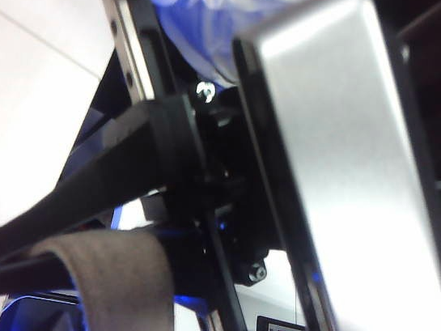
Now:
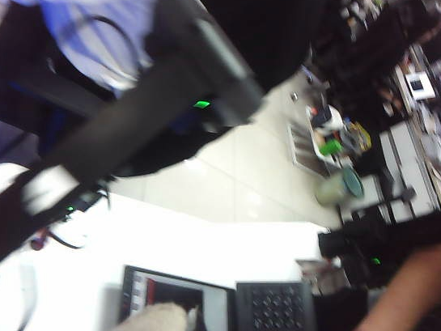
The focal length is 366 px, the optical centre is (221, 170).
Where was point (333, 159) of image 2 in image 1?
hidden
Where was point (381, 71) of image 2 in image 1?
out of view
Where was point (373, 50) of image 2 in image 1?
out of view
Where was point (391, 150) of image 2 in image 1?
out of view
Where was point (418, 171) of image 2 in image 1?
out of view
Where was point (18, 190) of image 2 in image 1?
moved
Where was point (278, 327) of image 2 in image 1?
out of view
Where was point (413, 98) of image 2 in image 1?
out of view
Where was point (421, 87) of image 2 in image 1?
out of view
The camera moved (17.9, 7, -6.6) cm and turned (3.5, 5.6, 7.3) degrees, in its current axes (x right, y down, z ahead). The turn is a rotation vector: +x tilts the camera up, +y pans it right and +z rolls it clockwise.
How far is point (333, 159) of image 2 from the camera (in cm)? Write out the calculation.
In image 1: hidden, so can't triangulate
Depth ≈ 146.2 cm
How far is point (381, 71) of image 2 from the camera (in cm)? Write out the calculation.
In image 1: out of view, so can't triangulate
Depth ≈ 158.8 cm
